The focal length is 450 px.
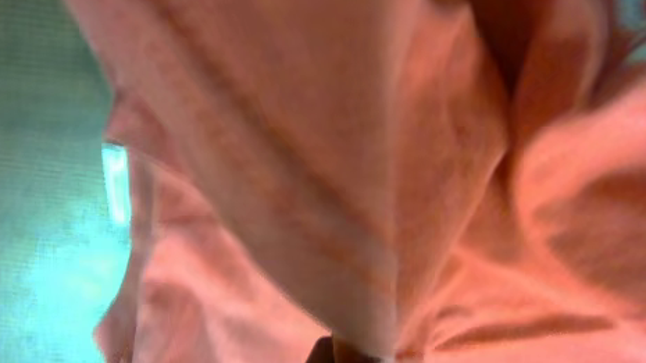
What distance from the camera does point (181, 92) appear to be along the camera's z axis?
163 mm

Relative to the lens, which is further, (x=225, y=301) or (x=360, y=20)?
(x=225, y=301)

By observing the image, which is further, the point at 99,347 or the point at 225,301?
the point at 99,347

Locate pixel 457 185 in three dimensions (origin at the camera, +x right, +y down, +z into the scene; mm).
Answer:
(48, 2, 157)

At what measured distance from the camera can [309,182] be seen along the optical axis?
6.60 inches

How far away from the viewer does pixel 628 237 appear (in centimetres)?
16.2

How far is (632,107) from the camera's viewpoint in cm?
13.7

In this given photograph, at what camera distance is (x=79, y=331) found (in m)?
0.232

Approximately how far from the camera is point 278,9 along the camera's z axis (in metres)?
0.153

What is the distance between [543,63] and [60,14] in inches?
6.59

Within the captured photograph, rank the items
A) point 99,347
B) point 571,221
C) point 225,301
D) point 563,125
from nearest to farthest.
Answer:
point 563,125 → point 571,221 → point 225,301 → point 99,347

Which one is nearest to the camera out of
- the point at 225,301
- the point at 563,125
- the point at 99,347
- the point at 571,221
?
the point at 563,125

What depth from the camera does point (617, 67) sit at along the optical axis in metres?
0.137

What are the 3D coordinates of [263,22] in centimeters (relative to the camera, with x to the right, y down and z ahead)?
(-2.0, -5.3, 15.5)

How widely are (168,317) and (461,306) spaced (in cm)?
13.0

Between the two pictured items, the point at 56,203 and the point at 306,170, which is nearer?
the point at 306,170

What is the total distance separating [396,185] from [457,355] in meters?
0.088

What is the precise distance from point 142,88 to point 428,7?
10.4 centimetres

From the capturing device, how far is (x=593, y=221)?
0.161 m

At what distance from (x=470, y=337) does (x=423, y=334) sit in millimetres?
21

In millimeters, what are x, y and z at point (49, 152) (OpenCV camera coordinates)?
(-112, -12, 191)

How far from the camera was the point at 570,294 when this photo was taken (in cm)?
17.1
